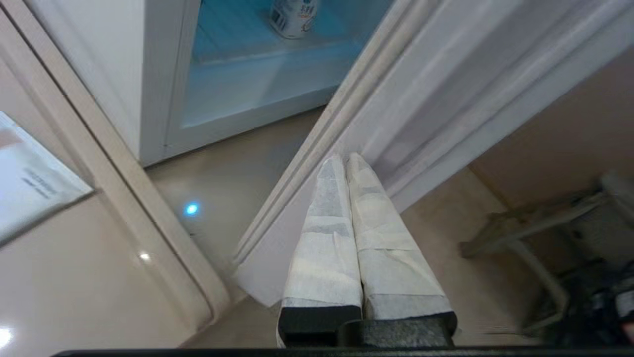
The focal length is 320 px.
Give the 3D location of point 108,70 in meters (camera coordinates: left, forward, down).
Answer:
(0.149, 0.227, -0.079)

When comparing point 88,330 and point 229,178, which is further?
point 229,178

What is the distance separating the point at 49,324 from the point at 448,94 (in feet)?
0.90

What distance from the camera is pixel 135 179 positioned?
266 mm

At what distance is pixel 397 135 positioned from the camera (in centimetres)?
13.3

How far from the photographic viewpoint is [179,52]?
0.20m

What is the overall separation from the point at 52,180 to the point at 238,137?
0.17 meters

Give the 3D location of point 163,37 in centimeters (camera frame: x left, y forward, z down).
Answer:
(8.9, 18.3, -8.2)

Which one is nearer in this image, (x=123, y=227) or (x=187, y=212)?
(x=123, y=227)

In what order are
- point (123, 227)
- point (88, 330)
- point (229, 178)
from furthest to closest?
point (229, 178) > point (123, 227) > point (88, 330)

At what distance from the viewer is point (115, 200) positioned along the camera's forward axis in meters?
0.25

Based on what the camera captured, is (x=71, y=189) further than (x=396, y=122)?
Yes

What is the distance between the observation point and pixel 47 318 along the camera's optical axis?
0.21 metres

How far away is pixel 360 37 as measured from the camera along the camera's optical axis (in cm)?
47.1

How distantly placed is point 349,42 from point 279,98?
0.19 meters

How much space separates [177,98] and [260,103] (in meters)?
0.11

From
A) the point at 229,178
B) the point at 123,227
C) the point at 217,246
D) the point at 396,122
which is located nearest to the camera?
the point at 396,122

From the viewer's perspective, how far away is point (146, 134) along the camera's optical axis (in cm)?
24.8

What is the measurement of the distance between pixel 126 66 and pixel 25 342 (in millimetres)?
186

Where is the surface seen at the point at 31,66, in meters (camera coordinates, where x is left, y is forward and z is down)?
(0.247, 0.276, -0.098)

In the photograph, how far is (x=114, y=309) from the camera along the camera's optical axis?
9.06 inches

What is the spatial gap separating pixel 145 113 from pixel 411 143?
7.45 inches

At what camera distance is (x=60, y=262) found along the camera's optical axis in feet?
0.76
